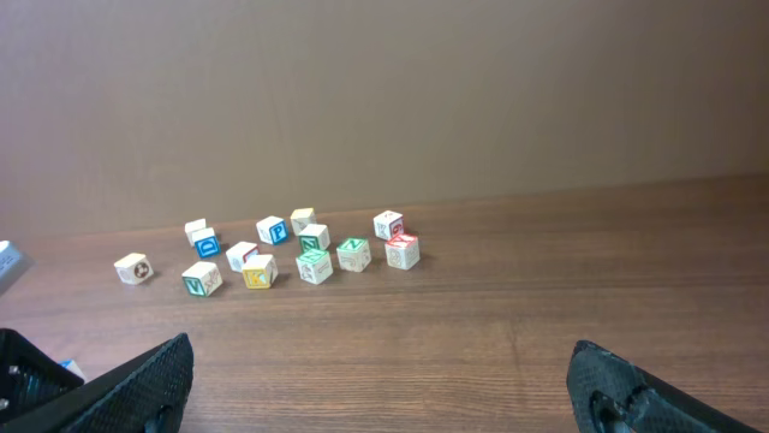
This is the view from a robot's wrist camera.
If I tell the robot to shift its gripper rightward in the camera frame, will that help it reach the white cube at x=244, y=250?
A) yes B) no
B) no
Sweeping your eyes across from the right edge, would the white cube at x=244, y=250 be seen before or after the midpoint?
A) after B) before
A) after
